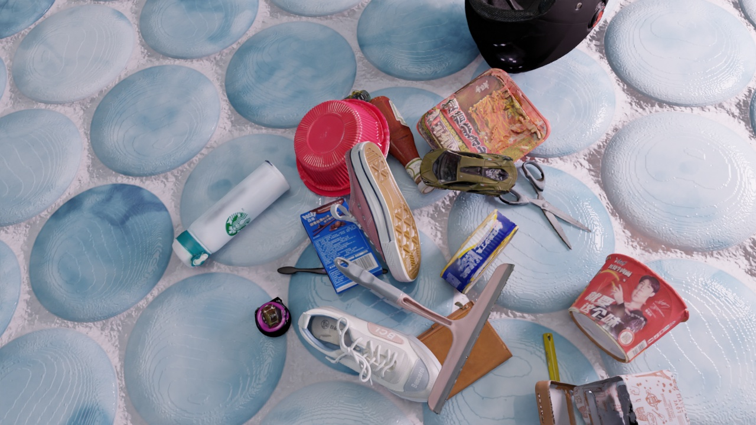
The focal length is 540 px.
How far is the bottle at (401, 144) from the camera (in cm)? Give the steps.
Opposite edges: (382, 95), (420, 192)
True size ≈ 18.9 cm
Size in pixels = √((420 − 382)² + (192 − 95)²) = 104 px
Distance from the camera = focal length × true size ÷ size in pixels = 540 × 18.9 ÷ 104 = 98.1 cm
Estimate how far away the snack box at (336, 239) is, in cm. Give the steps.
Opposite edges: (317, 208), (355, 285)
True size ≈ 14.7 cm
Size in pixels = √((355 − 317)² + (285 − 208)²) = 86 px
Distance from the camera = focal length × true size ÷ size in pixels = 540 × 14.7 ÷ 86 = 92.3 cm
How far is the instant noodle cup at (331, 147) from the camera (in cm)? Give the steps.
Opposite edges: (340, 99), (340, 196)
True size ≈ 17.2 cm
Size in pixels = 196 − 99 = 97 px
Distance from the camera = focal length × true size ÷ size in pixels = 540 × 17.2 ÷ 97 = 95.8 cm
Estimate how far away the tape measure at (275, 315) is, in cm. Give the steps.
Opposite edges: (264, 303), (281, 335)
True size ≈ 6.0 cm
Size in pixels = √((281 − 264)² + (335 − 303)²) = 36 px
Distance from the camera = focal length × true size ÷ size in pixels = 540 × 6.0 ÷ 36 = 90.0 cm
